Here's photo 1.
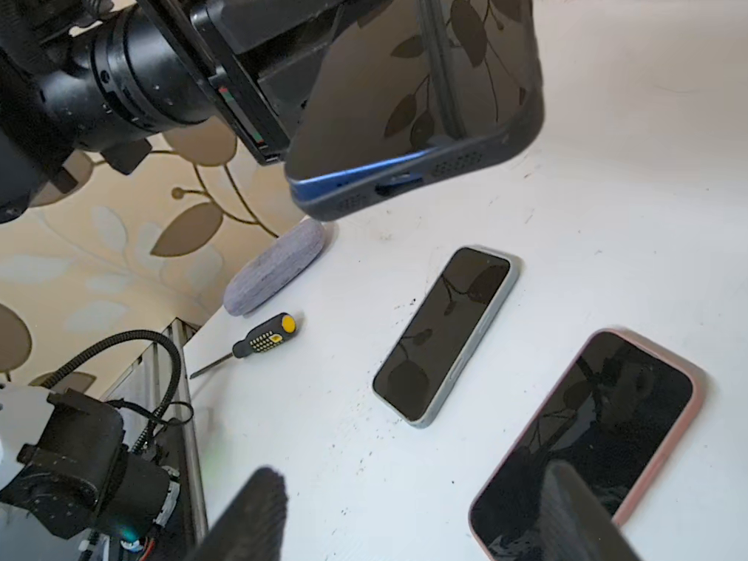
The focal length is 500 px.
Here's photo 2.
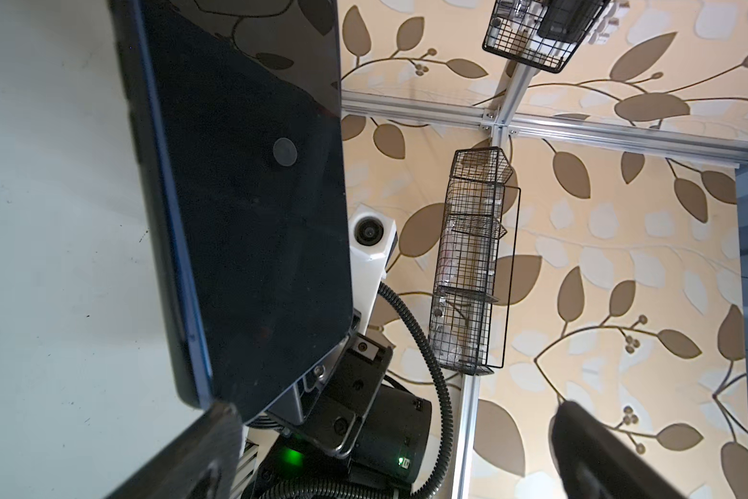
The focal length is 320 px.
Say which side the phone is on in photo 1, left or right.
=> Right.
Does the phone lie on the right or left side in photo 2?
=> Left.
